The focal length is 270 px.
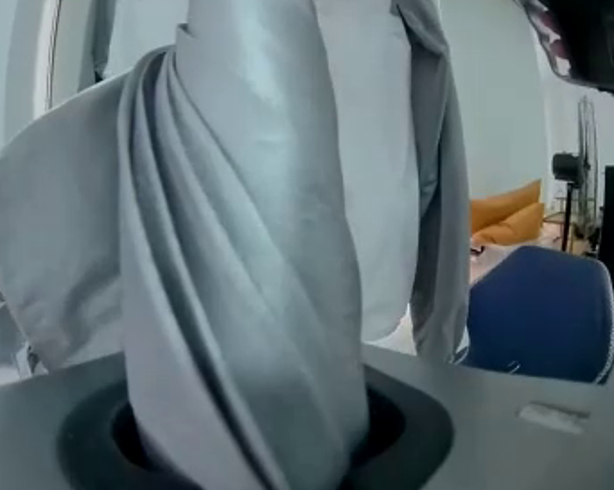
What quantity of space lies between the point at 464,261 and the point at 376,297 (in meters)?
0.116

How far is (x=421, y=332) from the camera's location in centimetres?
39.4

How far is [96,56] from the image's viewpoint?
0.768 ft

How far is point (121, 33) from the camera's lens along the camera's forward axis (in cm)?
23.7

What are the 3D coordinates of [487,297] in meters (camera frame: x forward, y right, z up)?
(0.767, 0.539, -0.166)

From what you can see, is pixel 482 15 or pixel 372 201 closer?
pixel 372 201

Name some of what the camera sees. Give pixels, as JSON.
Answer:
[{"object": "folded grey umbrella", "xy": [241, 264]}]

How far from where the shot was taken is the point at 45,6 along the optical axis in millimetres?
331

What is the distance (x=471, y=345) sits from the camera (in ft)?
2.664

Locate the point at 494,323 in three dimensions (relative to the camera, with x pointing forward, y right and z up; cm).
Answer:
(73.9, 54.9, -24.1)

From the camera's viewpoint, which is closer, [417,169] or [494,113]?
[417,169]

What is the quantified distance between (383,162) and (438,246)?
5.25 inches

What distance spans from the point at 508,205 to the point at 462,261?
1230mm

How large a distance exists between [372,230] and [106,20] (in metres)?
0.454

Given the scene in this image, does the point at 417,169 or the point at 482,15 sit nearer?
the point at 417,169

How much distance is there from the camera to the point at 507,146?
5.331ft

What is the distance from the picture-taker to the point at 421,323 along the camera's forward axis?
1.296 ft

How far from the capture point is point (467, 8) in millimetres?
1260
